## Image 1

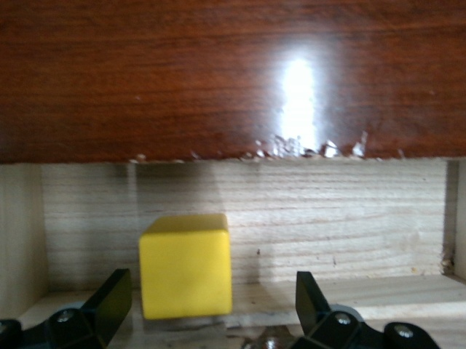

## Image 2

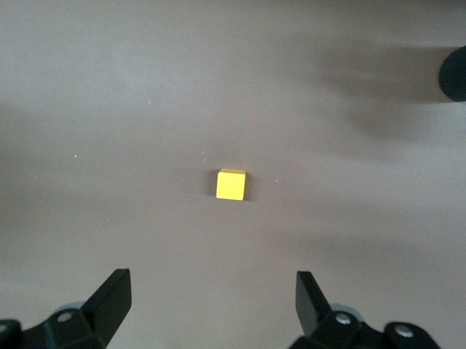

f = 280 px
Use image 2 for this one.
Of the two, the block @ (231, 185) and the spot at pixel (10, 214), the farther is the spot at pixel (10, 214).
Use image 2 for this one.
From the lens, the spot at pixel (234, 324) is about 62 centimeters away.
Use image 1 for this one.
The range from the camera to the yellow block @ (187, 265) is 15 centimeters.
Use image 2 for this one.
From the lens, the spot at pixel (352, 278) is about 58 centimeters away.
